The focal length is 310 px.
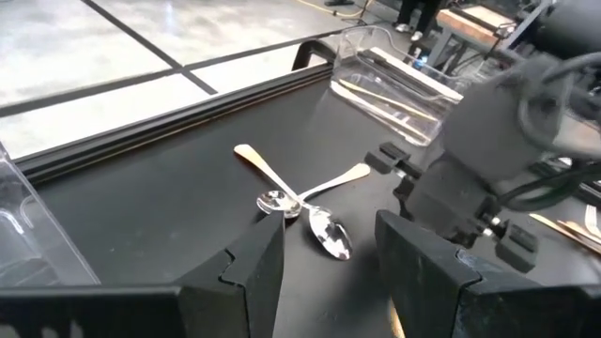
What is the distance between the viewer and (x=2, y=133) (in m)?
1.319

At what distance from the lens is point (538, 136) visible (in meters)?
0.184

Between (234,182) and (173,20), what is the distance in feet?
9.211

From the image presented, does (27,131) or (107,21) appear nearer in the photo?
(27,131)

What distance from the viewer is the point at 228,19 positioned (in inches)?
116.34

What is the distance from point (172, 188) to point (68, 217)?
0.095 m

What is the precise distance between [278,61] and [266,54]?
12.6 cm

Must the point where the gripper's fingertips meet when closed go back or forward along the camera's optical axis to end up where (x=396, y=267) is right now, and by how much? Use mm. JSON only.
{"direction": "back", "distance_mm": 22}

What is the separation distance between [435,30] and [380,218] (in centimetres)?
359.4

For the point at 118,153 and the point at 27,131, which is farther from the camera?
the point at 27,131

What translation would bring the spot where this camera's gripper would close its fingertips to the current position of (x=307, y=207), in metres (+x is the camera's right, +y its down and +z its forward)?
(-0.005, 0.021, 0.241)

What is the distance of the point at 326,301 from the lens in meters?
0.291

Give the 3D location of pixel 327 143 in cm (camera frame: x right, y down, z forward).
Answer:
(3.7, -4.5, 47.6)

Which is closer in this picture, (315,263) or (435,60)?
(315,263)

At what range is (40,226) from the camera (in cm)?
26.6

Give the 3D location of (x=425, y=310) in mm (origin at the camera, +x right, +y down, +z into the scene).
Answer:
(29, 33, 72)

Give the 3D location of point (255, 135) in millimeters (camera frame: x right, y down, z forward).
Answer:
(-69, -52, 440)

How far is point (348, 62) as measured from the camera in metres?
0.693

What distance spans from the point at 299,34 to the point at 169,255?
129.29 inches

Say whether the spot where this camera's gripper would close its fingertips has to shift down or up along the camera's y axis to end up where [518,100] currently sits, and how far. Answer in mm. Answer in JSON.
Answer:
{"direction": "up", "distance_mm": 63}

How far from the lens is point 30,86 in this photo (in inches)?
61.87

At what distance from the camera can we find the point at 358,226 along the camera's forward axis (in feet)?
1.216

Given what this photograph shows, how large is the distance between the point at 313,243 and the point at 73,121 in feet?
5.396

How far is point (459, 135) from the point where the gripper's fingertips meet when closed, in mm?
147

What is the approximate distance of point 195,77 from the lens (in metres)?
2.054

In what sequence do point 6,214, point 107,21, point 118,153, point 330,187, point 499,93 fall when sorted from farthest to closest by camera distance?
point 107,21
point 330,187
point 118,153
point 6,214
point 499,93

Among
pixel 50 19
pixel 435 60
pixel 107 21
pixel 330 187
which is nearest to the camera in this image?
pixel 330 187
